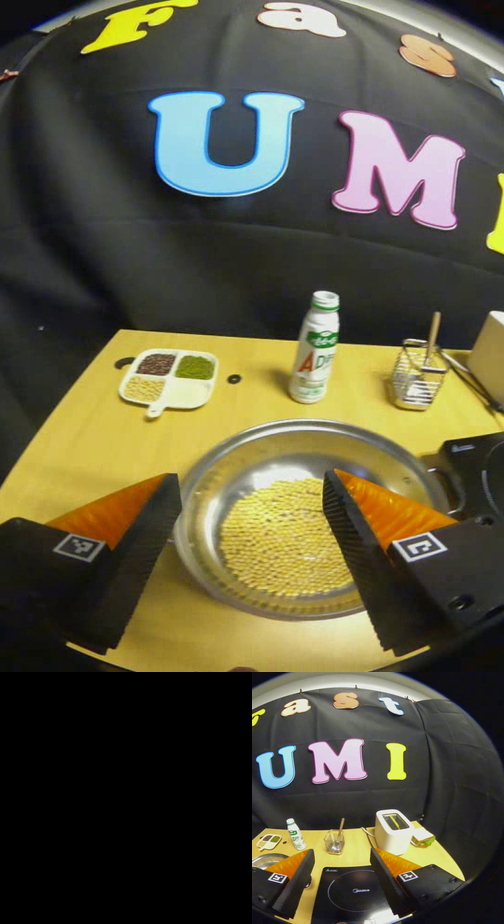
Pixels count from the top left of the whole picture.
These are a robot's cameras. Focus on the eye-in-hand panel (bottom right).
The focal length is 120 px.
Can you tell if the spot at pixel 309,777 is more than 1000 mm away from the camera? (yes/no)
no

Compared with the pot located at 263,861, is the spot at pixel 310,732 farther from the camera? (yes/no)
yes

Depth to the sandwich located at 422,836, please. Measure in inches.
21.2 in

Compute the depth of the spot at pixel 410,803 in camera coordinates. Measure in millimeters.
995 mm

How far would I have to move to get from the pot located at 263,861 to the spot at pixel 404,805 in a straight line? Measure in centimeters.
106.9 cm

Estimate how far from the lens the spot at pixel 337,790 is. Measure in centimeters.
73.2 cm

